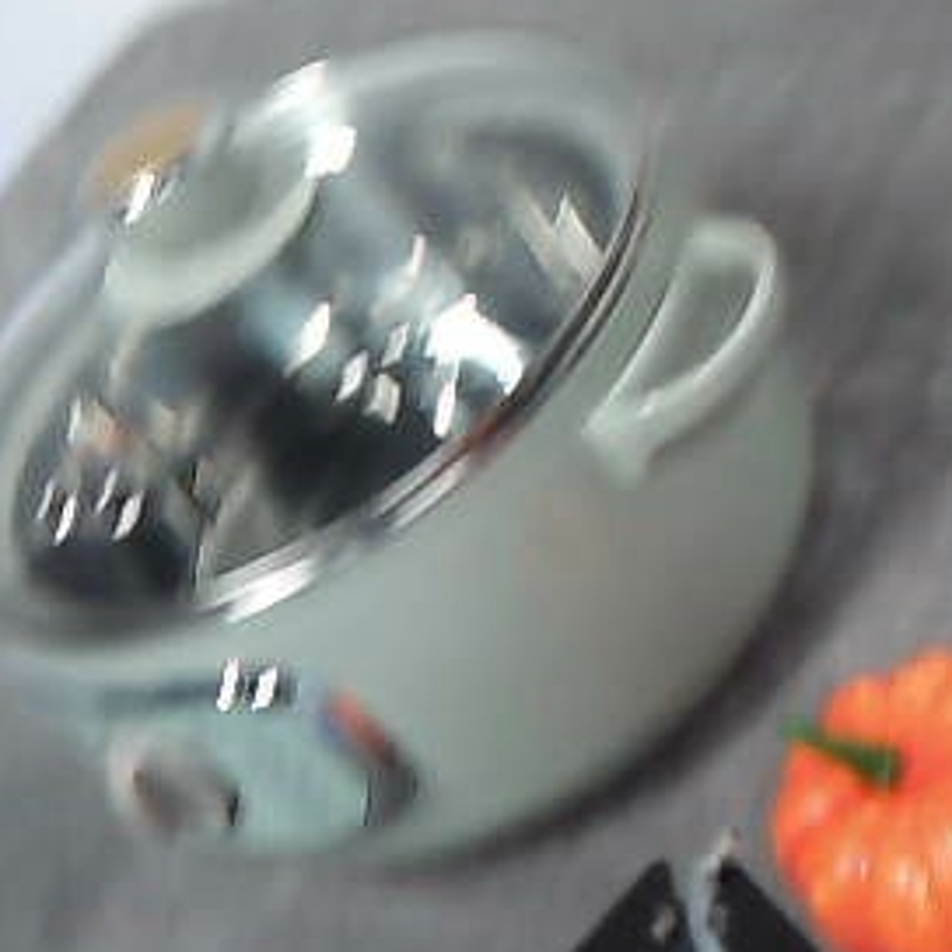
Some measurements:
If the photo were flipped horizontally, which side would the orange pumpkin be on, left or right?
left
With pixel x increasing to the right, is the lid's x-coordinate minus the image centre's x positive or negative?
negative
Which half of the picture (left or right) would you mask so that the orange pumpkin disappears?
right
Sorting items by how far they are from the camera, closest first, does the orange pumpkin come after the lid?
no
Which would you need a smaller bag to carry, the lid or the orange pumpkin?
the orange pumpkin
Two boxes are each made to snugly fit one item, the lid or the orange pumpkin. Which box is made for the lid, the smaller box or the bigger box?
the bigger box
